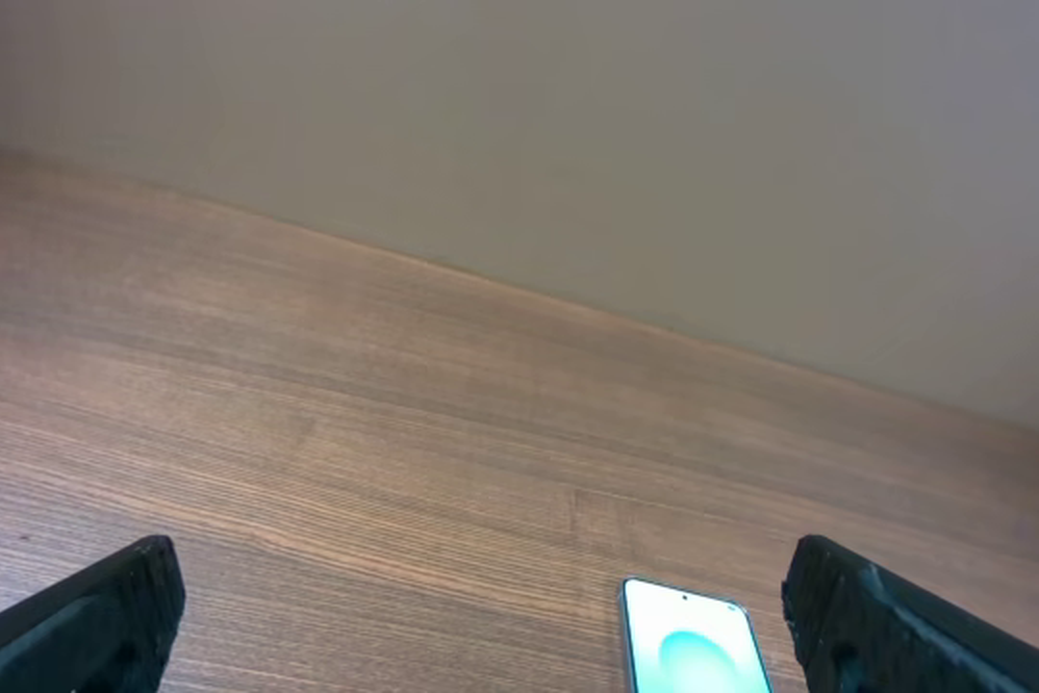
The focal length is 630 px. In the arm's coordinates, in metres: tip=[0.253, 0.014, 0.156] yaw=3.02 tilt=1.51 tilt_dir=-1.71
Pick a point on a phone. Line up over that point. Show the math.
Phone: pixel (691, 645)
Going straight down, the gripper lands: below the image
Error right in the image ≈ 0.153 m
Error up in the image ≈ 0.127 m
Image right, in the arm's axes = (cos(yaw), sin(yaw)) = (cos(3.02), sin(3.02)) = (-0.993, 0.121)
Image up, in the arm's axes = (-sin(yaw), cos(yaw)) = (-0.121, -0.993)
Move = error right × image right + error up × image up = 0.153 × (-0.993, 0.121) + 0.127 × (-0.121, -0.993) = (-0.167, -0.108) m
New position = tip + move = (0.253, 0.014) + (-0.167, -0.108) = (0.086, -0.094) m
Distance to move = √((-0.167)² + (-0.108)²) = 0.199 m
Lined up before moving (within 0.02 m)? 0.199 ≥ 0.02, so no
